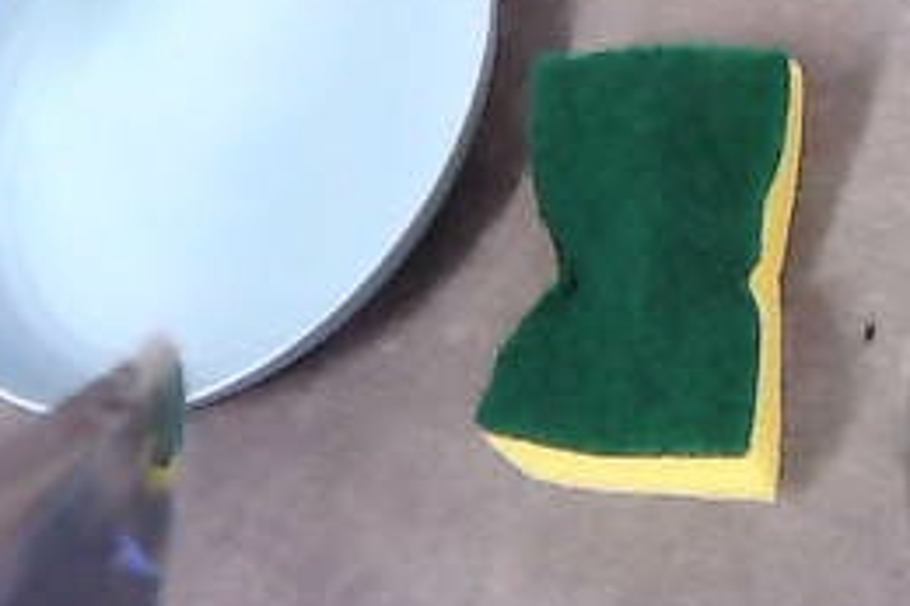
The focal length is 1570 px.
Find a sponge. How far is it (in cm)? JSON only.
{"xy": [635, 383], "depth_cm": 34.6}
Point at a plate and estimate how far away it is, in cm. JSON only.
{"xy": [208, 89], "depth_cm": 47.4}
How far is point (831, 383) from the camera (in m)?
0.362
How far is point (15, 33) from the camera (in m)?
0.501
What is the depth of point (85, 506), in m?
0.105
